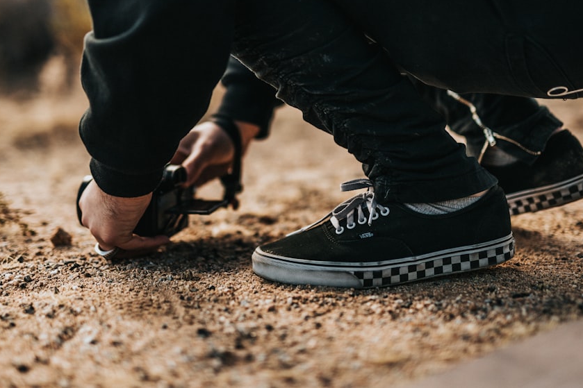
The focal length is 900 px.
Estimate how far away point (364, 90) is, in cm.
94.9
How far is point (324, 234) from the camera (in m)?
0.988
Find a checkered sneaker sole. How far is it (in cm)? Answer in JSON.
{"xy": [383, 268], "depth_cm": 96.3}
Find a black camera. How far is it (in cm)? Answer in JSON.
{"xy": [174, 202], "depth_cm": 113.8}
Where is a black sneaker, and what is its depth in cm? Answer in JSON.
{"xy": [389, 243], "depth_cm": 96.6}
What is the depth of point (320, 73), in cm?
94.9
